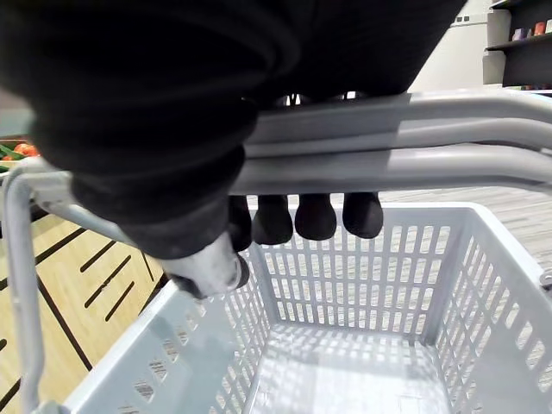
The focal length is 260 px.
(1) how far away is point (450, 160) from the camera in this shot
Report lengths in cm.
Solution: Around 6.6 cm
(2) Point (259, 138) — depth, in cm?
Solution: Around 7.4 cm
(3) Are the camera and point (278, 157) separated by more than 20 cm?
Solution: No
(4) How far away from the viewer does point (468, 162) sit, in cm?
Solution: Around 6.5 cm
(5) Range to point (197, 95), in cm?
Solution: Around 4.5 cm
